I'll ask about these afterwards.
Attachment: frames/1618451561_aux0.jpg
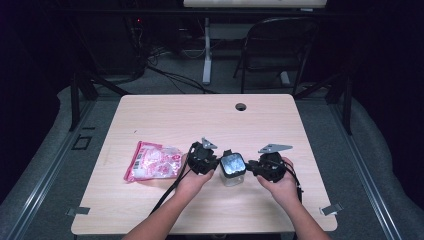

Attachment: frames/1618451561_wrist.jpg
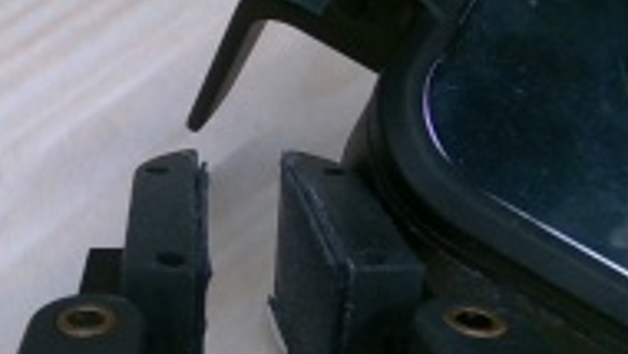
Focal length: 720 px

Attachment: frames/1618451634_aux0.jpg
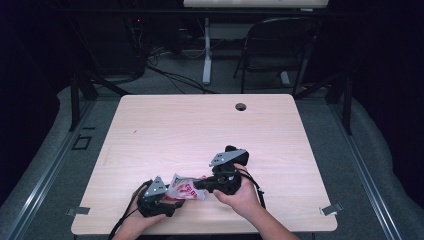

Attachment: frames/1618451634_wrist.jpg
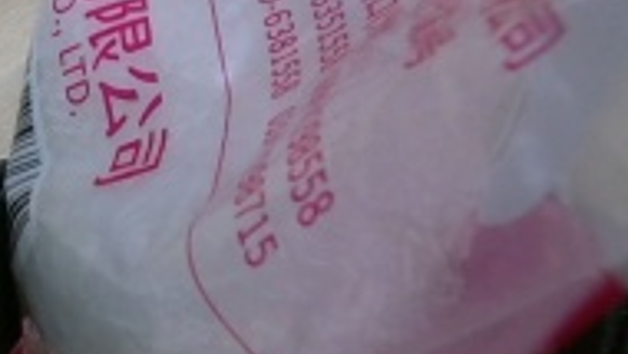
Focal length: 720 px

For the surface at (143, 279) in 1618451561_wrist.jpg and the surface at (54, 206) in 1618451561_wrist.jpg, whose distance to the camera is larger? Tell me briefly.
The surface at (54, 206) in 1618451561_wrist.jpg is more distant.
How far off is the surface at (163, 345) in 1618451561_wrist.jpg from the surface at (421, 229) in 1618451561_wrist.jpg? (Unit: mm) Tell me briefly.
33 millimeters
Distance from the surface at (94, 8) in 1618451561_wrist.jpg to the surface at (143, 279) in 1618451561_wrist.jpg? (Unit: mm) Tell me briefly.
That's roughly 133 millimeters.
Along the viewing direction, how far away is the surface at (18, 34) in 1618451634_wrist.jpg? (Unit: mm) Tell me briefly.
Depth: 136 millimeters.
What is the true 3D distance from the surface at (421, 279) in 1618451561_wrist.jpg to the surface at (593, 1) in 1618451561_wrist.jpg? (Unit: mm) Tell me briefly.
Looks like 50 millimeters.
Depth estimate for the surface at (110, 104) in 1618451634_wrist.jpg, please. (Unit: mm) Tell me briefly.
72 millimeters.
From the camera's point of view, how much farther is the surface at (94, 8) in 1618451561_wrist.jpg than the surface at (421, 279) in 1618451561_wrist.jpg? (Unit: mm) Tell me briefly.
That's about 110 millimeters.
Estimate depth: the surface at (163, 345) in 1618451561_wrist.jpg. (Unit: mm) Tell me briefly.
About 78 millimeters from the camera.
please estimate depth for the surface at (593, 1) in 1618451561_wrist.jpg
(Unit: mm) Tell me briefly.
Maybe 106 millimeters.
